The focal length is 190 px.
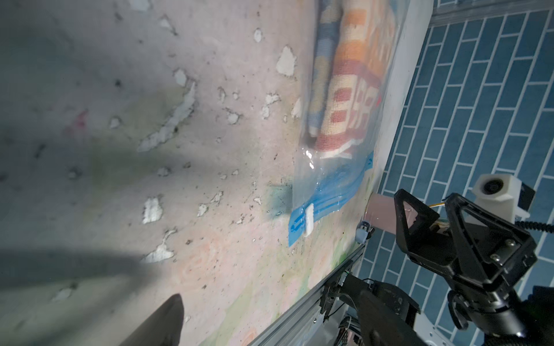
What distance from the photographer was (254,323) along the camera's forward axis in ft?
0.676

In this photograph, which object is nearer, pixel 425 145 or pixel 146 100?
pixel 146 100

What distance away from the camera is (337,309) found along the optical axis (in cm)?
53.5

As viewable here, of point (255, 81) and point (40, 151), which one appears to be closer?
point (40, 151)

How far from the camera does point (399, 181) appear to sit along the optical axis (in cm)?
69.4

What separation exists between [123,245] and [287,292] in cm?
22.0

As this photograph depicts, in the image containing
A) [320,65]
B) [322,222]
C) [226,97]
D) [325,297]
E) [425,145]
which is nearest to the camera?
[226,97]

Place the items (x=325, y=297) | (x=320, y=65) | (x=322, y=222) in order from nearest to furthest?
(x=320, y=65)
(x=322, y=222)
(x=325, y=297)

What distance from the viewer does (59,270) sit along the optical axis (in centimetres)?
7.1

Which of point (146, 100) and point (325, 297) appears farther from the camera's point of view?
point (325, 297)

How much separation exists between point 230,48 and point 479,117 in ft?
2.672

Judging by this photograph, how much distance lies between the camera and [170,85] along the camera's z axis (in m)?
0.085

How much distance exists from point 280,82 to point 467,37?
836 mm

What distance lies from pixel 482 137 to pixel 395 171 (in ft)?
0.773

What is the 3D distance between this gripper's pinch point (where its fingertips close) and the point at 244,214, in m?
0.062

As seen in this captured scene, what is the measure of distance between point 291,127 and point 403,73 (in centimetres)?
49.4

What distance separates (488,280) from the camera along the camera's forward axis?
7.08 inches

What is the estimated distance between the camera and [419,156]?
0.662 m

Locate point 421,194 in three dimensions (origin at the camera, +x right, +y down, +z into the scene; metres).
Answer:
(0.511, 0.031, 0.656)

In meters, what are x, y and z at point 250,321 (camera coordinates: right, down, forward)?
(-0.021, 0.131, 0.198)

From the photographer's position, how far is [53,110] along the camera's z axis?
0.200 feet

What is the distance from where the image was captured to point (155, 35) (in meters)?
0.077

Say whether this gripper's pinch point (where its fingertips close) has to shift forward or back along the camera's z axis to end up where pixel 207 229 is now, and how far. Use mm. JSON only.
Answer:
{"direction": "forward", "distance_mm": 27}

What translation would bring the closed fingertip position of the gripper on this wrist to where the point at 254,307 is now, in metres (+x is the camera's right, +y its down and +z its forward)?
(-0.017, 0.066, 0.102)

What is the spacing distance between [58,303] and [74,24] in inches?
3.62

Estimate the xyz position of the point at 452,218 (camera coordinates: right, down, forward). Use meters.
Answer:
(0.178, 0.030, 0.189)

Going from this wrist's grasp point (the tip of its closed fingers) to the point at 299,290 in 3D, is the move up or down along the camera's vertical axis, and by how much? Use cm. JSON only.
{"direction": "down", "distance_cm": 9.7}
